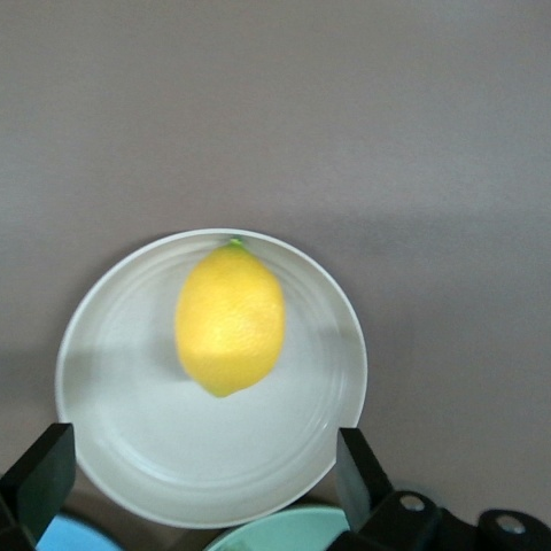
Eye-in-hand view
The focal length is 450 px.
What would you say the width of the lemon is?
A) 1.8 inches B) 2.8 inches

B) 2.8 inches

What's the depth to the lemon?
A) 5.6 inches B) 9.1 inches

B) 9.1 inches

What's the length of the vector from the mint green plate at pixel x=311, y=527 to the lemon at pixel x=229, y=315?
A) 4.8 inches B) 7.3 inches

B) 7.3 inches

